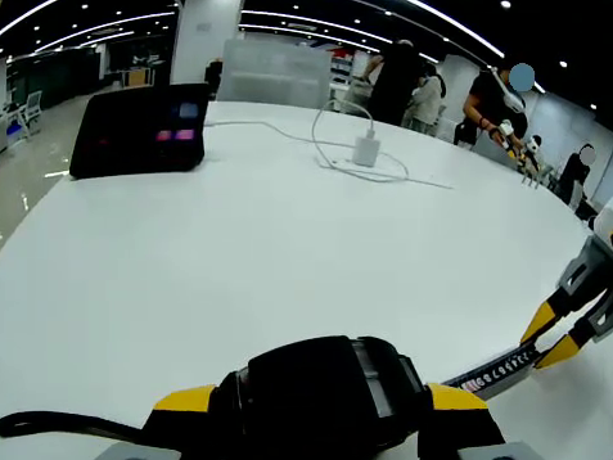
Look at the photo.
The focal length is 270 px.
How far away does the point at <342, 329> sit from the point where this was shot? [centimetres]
19.7 cm
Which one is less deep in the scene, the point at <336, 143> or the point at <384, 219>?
The point at <384, 219>
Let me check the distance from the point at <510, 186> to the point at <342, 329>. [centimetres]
98.4 cm
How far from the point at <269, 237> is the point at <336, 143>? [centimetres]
40.7 cm
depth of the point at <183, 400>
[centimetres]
7.9 cm
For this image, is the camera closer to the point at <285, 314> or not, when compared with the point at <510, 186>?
Yes
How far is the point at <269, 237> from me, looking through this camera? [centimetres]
27.7 cm
